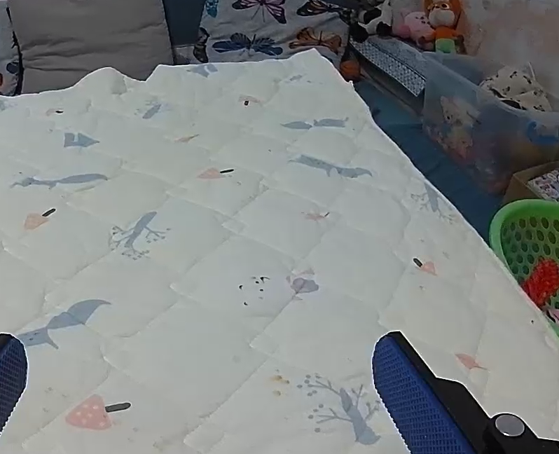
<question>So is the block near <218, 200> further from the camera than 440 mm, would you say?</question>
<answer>This photo doesn't show any block.</answer>
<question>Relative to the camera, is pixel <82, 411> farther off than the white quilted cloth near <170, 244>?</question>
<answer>No</answer>
